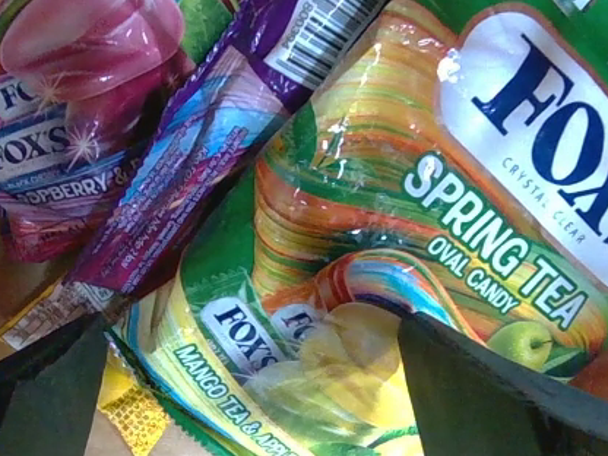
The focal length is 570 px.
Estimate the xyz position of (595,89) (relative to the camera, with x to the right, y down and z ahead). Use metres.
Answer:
(0.069, -0.033, 0.143)

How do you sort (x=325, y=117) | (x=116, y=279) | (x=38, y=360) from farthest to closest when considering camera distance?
(x=116, y=279), (x=325, y=117), (x=38, y=360)

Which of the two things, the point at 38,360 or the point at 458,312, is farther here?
the point at 458,312

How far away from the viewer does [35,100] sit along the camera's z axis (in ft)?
0.476

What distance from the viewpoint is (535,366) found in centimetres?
17.2

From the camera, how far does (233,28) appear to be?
13.5 centimetres

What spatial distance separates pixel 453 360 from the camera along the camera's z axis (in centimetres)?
11.1

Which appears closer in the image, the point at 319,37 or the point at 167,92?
the point at 319,37

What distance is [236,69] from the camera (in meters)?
0.133

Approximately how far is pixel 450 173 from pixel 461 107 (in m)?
0.015

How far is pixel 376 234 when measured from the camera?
5.41 inches

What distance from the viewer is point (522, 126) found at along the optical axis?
0.138 m

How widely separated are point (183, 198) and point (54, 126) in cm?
4.2

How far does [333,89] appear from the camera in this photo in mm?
122

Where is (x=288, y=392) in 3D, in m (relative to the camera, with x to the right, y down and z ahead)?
(-0.004, 0.044, 0.152)

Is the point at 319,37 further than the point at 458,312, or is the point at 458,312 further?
the point at 458,312

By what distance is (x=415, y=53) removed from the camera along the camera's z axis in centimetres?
12.3

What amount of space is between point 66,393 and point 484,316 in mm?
109

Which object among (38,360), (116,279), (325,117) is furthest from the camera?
(116,279)

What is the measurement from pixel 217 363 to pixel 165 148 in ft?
0.181

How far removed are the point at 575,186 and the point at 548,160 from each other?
0.012 metres

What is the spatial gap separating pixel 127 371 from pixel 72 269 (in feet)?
0.106

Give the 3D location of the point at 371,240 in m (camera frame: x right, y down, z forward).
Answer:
(0.016, 0.003, 0.138)
